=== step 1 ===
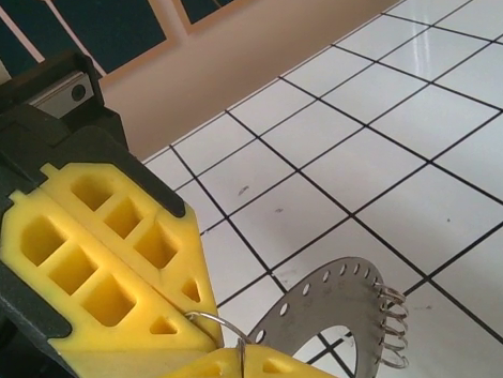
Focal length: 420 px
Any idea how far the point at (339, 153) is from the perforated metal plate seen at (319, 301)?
Approximately 14.9 in
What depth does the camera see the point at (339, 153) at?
Approximately 19.6 in
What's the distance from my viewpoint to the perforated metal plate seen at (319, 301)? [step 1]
Approximately 5.3 in
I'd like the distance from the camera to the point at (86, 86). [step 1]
Approximately 5.9 in
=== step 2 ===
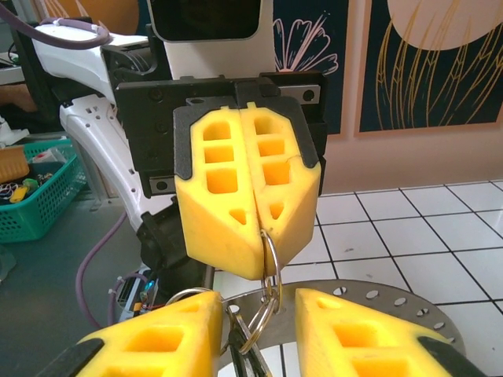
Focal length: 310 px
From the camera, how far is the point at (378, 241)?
Approximately 21.7 in
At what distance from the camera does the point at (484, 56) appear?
Approximately 24.6 in
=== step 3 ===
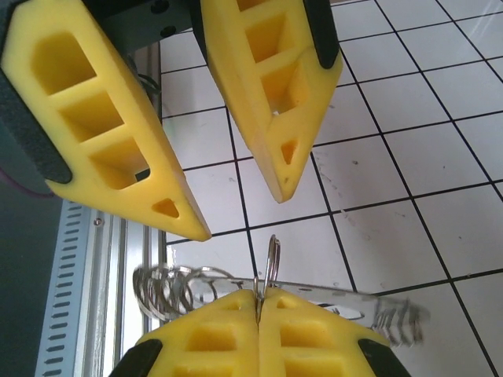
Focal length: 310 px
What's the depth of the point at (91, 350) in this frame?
Approximately 12.5 in
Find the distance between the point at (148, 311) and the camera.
Approximately 12.8 in
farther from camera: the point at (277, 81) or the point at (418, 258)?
The point at (418, 258)
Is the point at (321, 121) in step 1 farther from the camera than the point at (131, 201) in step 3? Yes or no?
Yes
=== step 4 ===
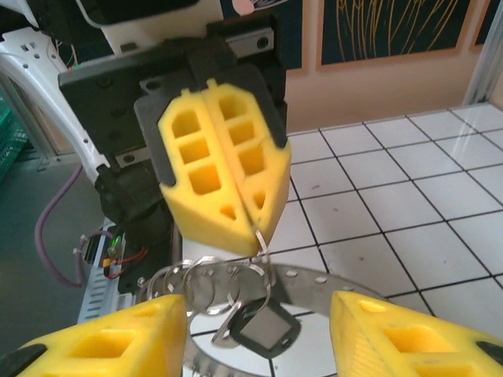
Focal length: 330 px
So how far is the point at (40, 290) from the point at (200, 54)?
Approximately 18.5 in
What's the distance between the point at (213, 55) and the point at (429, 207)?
Approximately 19.4 in
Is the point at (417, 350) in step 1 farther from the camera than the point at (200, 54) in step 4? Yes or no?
Yes
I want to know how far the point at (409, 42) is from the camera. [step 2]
Approximately 24.0 in
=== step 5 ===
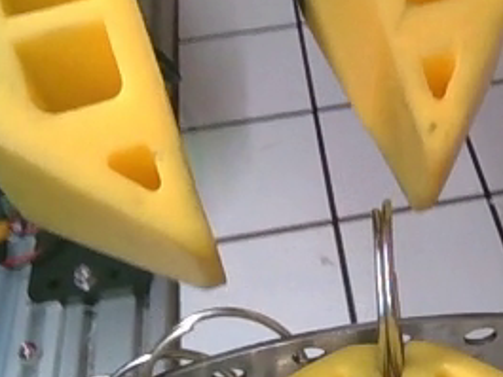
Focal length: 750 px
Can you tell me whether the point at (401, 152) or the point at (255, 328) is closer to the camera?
The point at (401, 152)
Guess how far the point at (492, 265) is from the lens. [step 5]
Approximately 17.3 in
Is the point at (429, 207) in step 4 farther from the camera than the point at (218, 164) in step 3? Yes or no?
Yes
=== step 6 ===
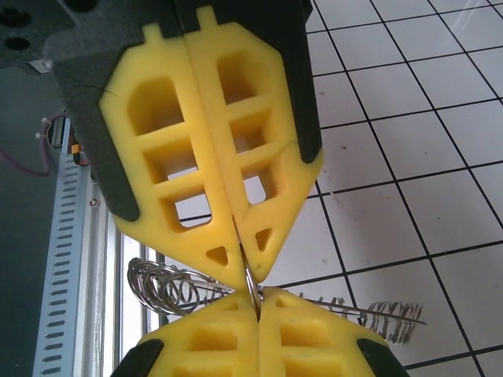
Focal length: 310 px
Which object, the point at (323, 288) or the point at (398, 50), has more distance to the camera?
The point at (398, 50)
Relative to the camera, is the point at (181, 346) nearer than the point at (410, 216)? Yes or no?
Yes
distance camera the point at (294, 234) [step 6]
Approximately 14.5 in
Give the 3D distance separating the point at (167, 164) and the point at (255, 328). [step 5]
Approximately 14.1 in
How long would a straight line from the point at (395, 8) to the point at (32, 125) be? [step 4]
Approximately 30.5 in
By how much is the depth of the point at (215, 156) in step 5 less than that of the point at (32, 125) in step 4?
5.3 in
